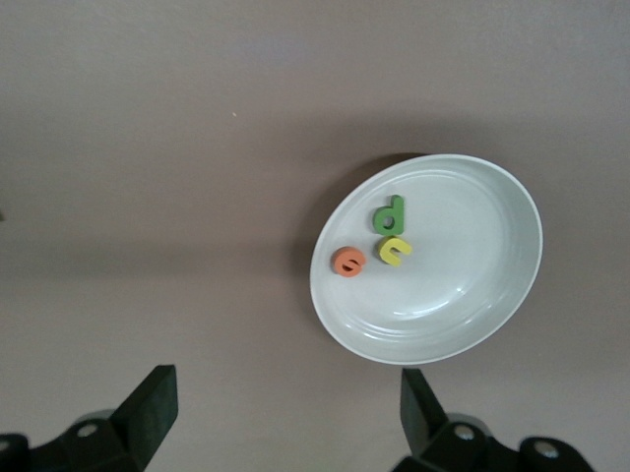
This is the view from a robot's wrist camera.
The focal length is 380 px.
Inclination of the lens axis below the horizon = 65°
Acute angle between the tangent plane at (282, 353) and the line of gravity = 90°
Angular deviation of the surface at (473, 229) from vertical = 87°
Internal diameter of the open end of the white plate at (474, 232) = 8 in
